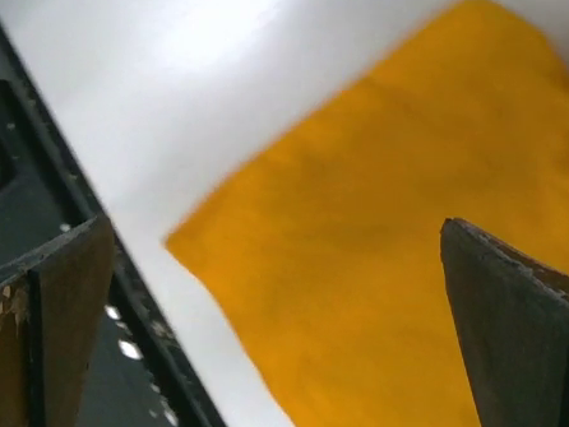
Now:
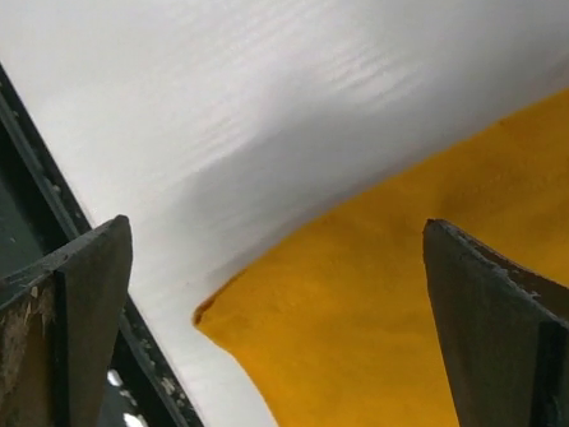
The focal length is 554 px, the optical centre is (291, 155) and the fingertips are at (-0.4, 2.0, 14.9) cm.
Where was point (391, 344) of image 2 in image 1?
[313, 254]
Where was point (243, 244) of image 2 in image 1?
[198, 186]
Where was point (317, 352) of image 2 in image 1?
[259, 267]
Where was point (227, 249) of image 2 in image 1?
[189, 192]
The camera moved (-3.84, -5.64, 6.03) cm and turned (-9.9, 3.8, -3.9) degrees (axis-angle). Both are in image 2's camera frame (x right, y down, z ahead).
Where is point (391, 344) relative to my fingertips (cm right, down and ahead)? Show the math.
In image 1: (313, 254)
Lens distortion: small
With the camera's turn undone = (313, 254) rotated by (9.9, -3.8, 3.9) degrees = (273, 157)
Parallax in y = 157 - 344 = -187 px
Pixels from centre = 157 - 155 = 2 px
Depth = (focal length × move down - pixels from centre × move ahead) / parallax = (554 × (-5.64) - 2 × 6.03) / (-187) = (-3124.56 - 12.06) / (-187) = -3136.62 / (-187) = 16.8 cm
Right of the camera = (x - centre x) × depth / focal length = (391 - 291) × 16.8 / 554 = 3.0 cm
Down from the camera = (y - centre y) × depth / focal length = (344 - 155) × 16.8 / 554 = 5.7 cm
From the fingertips = (right, down, depth) - fingertips = (3.0, 5.7, 16.8) - (-0.4, 2.0, 14.9) = (3.4, 3.7, 1.9) cm
Would closing now pinch that exact spot? no
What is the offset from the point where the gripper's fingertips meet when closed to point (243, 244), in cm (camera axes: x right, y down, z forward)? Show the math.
In image 1: (198, 186)
Lens distortion: small
With the camera's turn undone = (198, 186) rotated by (9.9, -3.8, 3.9) degrees = (160, 82)
Parallax in y = 82 - 244 = -162 px
Pixels from centre = 82 - 155 = -73 px
Depth = (focal length × move down - pixels from centre × move ahead) / parallax = (554 × (-5.64) - (-73) × 6.03) / (-162) = (-3124.56 - (-440.19)) / (-162) = -2684.37 / (-162) = 16.6 cm
Right of the camera = (x - centre x) × depth / focal length = (243 - 291) × 16.6 / 554 = -1.4 cm
Down from the camera = (y - centre y) × depth / focal length = (244 - 155) × 16.6 / 554 = 2.7 cm
From the fingertips = (right, down, depth) - fingertips = (-1.4, 2.7, 16.6) - (-0.4, 2.0, 14.9) = (-1.0, 0.7, 1.7) cm
Would closing now pinch that exact spot? maybe
